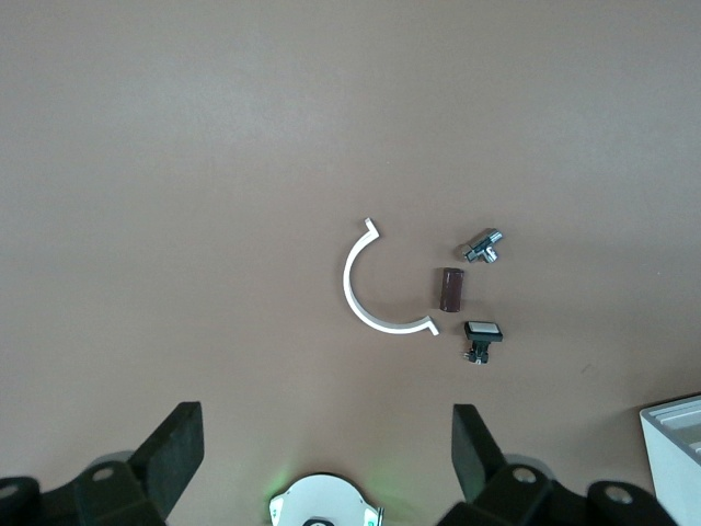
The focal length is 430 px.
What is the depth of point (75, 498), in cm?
10.0
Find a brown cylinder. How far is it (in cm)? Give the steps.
Location: (451, 295)
Opposite edges: (449, 312), (454, 268)
Size in pixels = sqrt((454 - 449)^2 + (312 - 268)^2) = 44 px
Physical size ≈ 6.4 cm
Depth = focal length * physical size / size in pixels = 430 * 6.4 / 44 = 62.5 cm
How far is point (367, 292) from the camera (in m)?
0.645
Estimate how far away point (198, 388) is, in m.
0.699
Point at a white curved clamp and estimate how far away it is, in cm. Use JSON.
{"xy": [422, 323], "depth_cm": 63.0}
